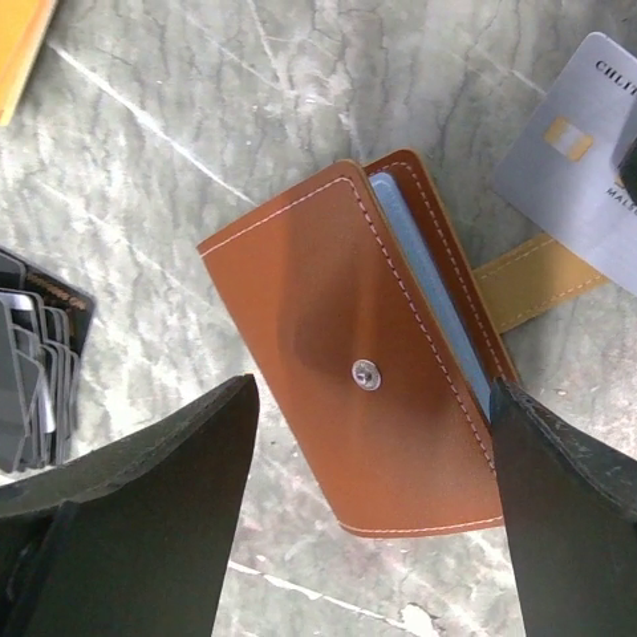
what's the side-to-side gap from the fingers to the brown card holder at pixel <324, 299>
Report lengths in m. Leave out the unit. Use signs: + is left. +0.012
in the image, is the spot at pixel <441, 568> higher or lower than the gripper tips lower
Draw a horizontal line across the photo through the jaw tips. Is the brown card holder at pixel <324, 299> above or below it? above
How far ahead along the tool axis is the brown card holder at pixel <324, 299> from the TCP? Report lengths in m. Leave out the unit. 0.016
